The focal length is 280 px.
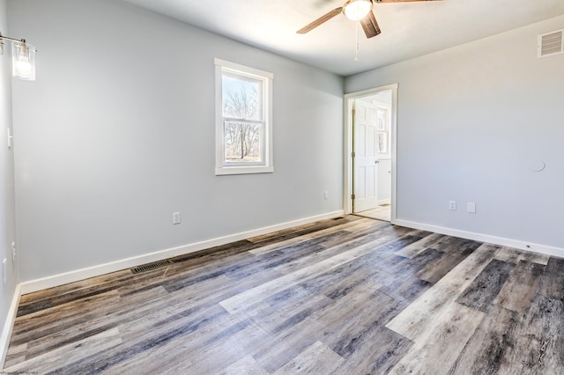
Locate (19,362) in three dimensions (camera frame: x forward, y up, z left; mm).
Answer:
(1475, -938, 1405)

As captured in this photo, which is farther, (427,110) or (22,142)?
(427,110)

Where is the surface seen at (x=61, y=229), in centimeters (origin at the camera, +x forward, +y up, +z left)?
(237, -36, 190)

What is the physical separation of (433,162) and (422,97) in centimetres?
95

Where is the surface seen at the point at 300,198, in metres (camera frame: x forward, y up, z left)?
(4.36, -0.17, -0.29)

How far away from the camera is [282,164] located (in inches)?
160

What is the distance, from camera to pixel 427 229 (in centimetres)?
403

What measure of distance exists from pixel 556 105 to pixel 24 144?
16.6 ft

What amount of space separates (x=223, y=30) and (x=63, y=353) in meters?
3.21

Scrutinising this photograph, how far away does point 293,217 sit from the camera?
14.1ft

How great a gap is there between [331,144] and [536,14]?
2838 mm

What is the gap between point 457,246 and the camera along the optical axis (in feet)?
11.0

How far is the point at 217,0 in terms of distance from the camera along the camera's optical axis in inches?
100

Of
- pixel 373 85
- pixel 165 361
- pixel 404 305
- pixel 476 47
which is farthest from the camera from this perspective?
pixel 373 85

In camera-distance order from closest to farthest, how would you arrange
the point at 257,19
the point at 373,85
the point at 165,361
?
1. the point at 165,361
2. the point at 257,19
3. the point at 373,85

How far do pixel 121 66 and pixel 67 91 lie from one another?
0.51 meters

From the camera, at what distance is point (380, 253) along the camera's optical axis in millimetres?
3123

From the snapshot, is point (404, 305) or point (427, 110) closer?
point (404, 305)

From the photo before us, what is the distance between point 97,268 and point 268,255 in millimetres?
1639

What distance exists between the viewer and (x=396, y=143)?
14.0ft

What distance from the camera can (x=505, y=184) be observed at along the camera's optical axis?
3307mm

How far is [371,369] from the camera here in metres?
1.42

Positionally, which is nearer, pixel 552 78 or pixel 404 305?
pixel 404 305
